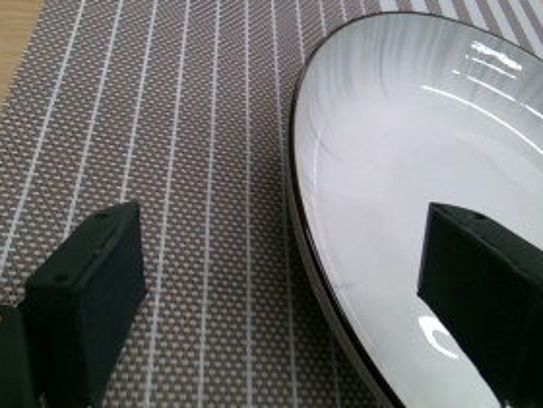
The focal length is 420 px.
Between the point at (462, 156) and the point at (241, 224), the one that comes first in depth is the point at (241, 224).
The scene depth at the point at (338, 358) is 120 millimeters.
The point at (485, 14) is at a depth of 269 millimeters.
Of the point at (528, 35) and the point at (169, 257), the one nearer the lens is the point at (169, 257).
As the crow flies, the point at (528, 35) to the point at (169, 257) is 279 millimeters.
The distance between the lens and the point at (536, 51) is 270 millimeters.
